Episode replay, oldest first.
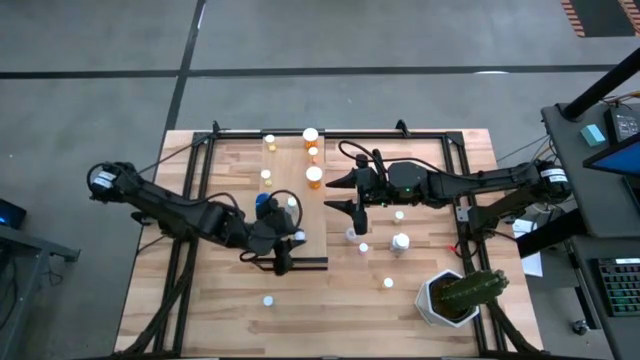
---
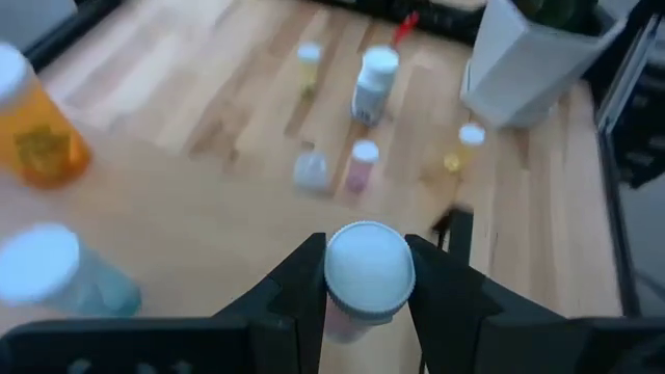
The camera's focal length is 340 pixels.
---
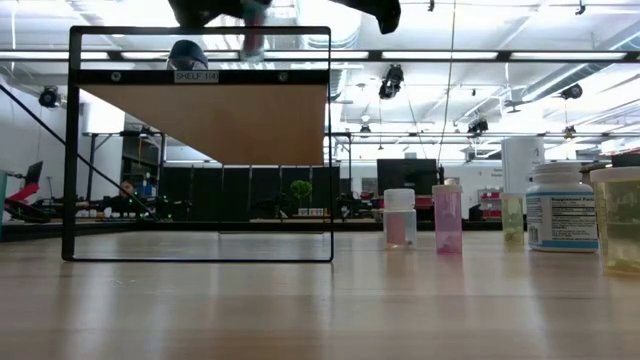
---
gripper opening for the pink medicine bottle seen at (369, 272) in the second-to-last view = 2 centimeters
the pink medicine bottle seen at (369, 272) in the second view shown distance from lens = 9 centimeters
